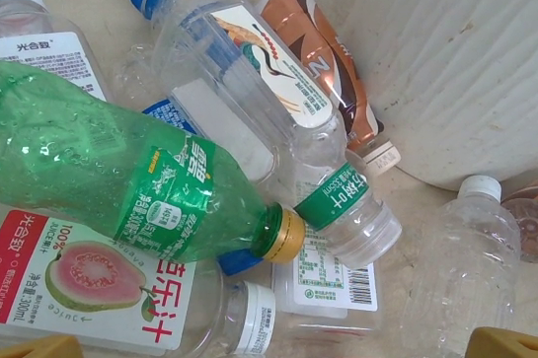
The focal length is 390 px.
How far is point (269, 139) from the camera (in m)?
0.199
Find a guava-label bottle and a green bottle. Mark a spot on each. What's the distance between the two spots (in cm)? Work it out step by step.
Guava-label bottle: pixel (104, 289), depth: about 17.9 cm
Green bottle: pixel (124, 171), depth: about 15.8 cm
Offset in the image plane: about 5.6 cm
Depth offset = 17.9 - 15.8 = 2.1 cm
Distance = sqrt(offset in the image plane^2 + depth offset^2) = sqrt(5.6^2 + 2.1^2) = 6.0 cm
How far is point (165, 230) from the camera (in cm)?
16.6
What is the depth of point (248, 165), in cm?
20.9
